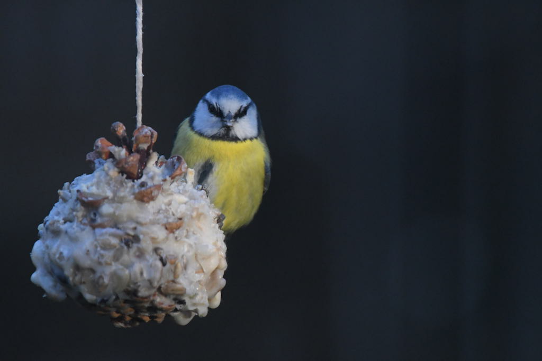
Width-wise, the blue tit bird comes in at 47 mm.
